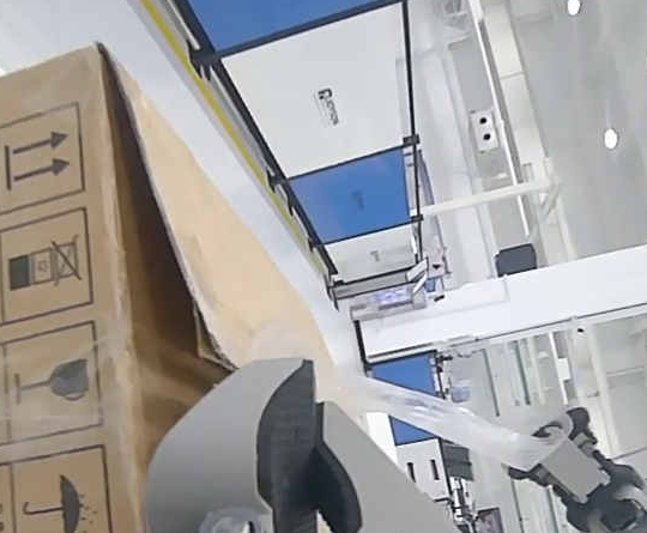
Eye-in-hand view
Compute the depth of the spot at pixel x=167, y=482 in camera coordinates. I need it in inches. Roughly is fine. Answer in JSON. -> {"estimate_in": 4}
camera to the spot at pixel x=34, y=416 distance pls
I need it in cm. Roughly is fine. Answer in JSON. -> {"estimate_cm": 17}
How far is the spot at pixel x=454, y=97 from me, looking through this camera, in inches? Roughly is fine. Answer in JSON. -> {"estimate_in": 267}
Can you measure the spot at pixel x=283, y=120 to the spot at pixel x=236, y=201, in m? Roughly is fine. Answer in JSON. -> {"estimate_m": 0.64}
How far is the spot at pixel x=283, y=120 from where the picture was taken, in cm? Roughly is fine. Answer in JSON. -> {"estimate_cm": 367}
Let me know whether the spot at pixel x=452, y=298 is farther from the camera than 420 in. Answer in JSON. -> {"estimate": false}
